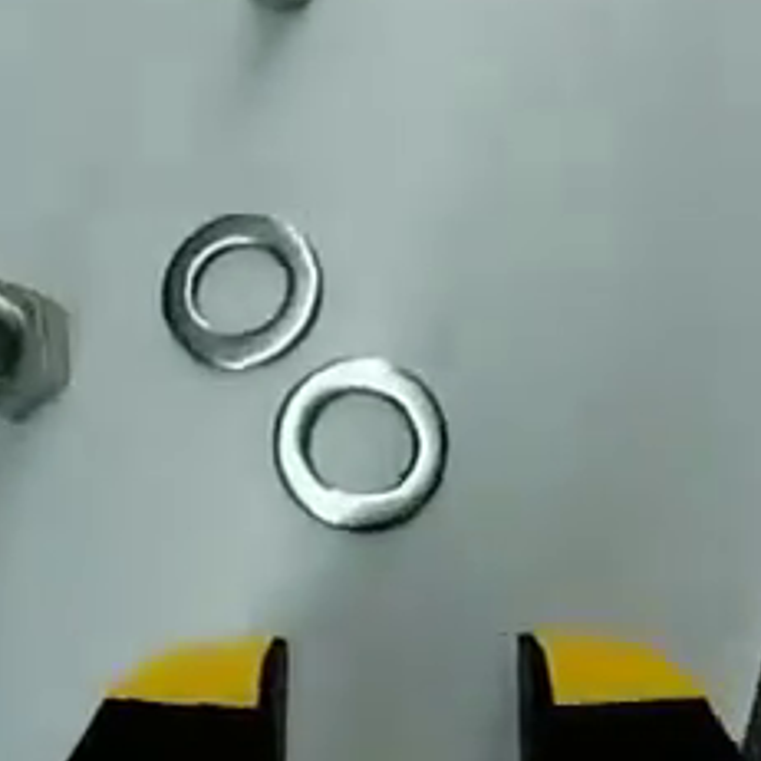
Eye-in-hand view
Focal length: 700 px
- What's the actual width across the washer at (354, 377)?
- 36 mm.
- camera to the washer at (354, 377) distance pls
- 149 mm.
